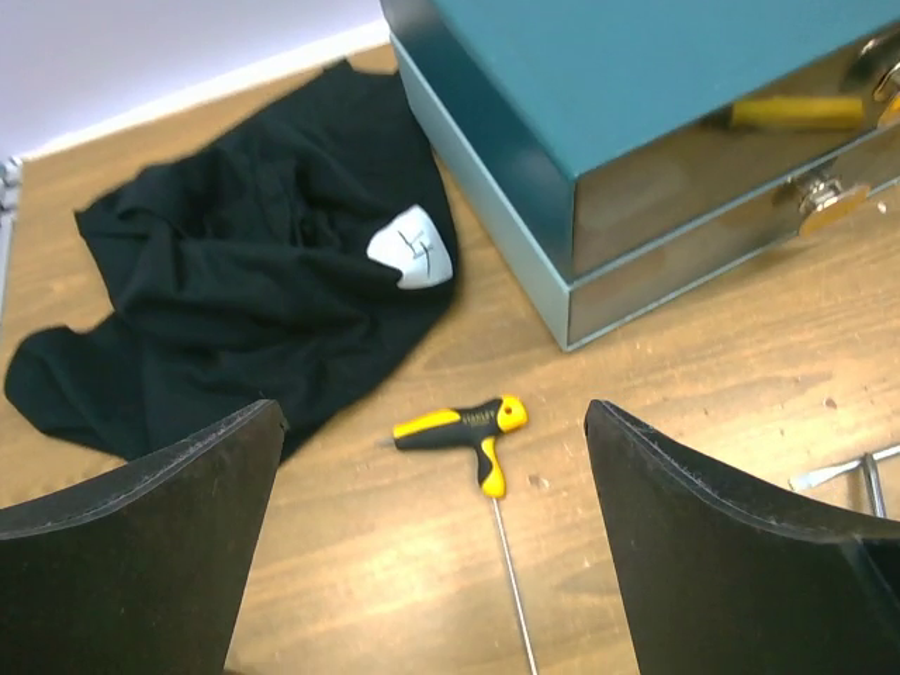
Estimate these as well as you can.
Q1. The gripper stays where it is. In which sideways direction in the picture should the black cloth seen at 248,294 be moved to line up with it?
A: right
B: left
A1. A

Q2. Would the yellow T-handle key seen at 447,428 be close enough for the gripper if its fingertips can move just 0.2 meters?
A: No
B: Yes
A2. B

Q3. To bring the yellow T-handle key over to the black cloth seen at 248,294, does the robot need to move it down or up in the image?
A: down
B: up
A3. B

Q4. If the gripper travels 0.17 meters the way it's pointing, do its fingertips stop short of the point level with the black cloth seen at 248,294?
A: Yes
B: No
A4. B

